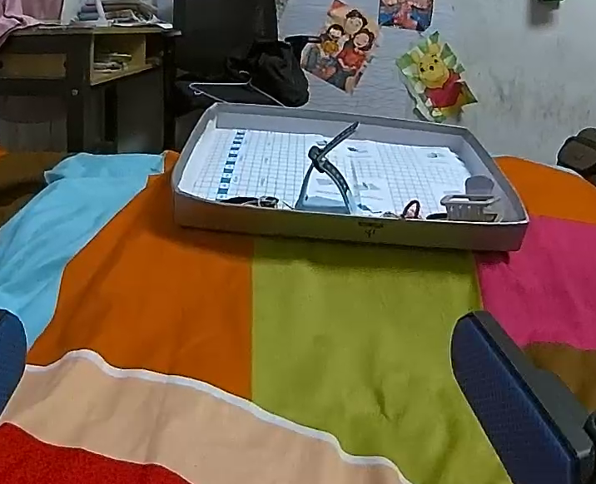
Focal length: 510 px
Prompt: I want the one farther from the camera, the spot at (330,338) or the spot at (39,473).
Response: The spot at (330,338)

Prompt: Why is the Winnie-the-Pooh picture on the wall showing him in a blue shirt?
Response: The bear's shirt in that picture is actually red, not blue.

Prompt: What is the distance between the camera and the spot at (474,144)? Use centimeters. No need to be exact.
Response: 63 cm

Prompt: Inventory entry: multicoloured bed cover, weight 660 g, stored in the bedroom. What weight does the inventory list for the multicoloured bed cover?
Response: The inventory lists the multicoloured bed cover at 660 g.

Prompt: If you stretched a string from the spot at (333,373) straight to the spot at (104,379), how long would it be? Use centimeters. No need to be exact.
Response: 17 cm

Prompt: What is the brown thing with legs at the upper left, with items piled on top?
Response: A wooden desk

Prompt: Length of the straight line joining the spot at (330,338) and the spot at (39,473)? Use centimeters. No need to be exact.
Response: 24 cm

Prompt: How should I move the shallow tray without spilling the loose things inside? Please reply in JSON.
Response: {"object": "shallow grey tray", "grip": "hold two opposite sides", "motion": "lift slowly and keep it level", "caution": "loose items inside may slide"}

